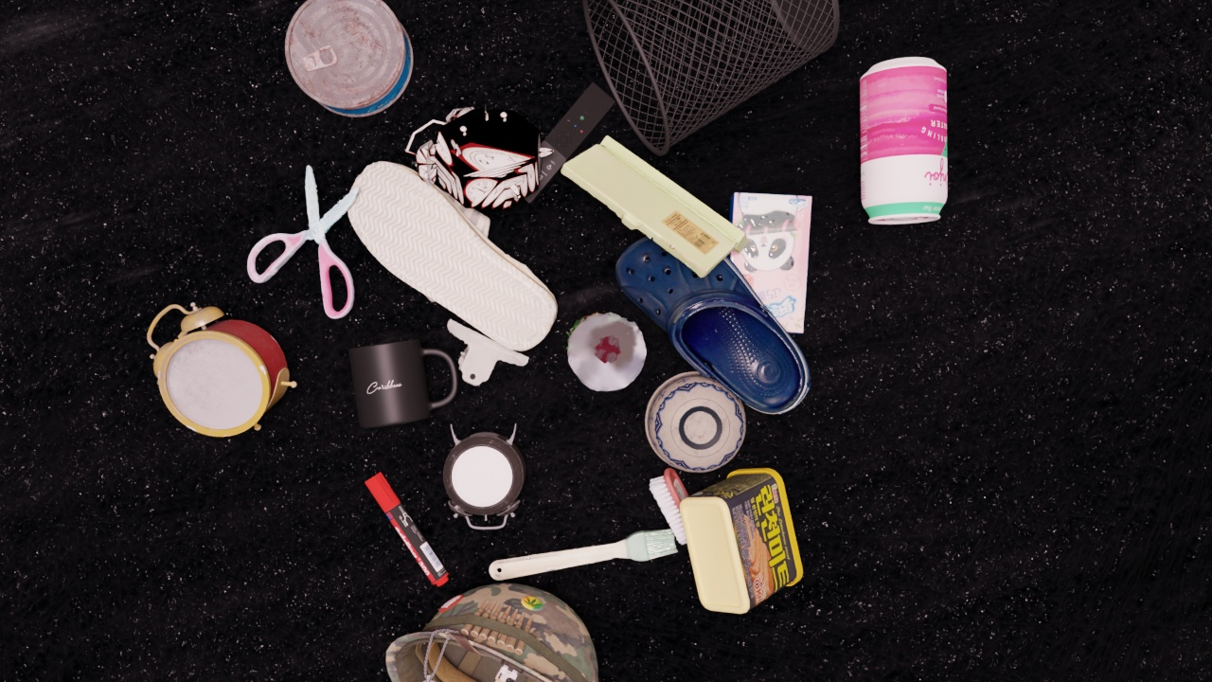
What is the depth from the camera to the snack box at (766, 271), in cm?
97.0
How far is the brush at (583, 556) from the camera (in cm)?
99.4
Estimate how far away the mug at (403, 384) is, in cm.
95.7
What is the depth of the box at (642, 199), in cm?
90.9
